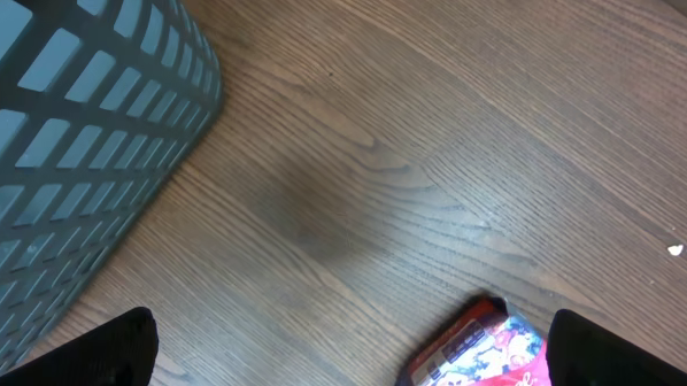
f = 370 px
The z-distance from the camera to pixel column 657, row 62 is 34 centimetres.
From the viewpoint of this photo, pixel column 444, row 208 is 34 centimetres away.
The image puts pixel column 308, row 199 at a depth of 35 centimetres.
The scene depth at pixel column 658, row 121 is 34 centimetres.
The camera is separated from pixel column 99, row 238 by 29 centimetres.
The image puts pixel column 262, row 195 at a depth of 35 centimetres.
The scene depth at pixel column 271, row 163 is 35 centimetres.
